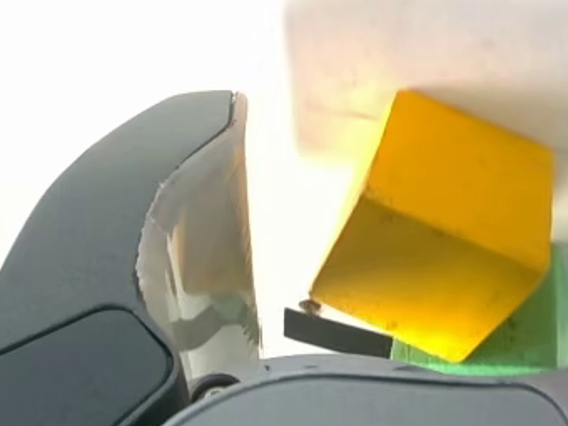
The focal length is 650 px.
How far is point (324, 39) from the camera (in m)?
0.157
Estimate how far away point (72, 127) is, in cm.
21.3
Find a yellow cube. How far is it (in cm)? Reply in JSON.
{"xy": [440, 249], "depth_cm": 13.3}
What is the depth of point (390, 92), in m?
0.160
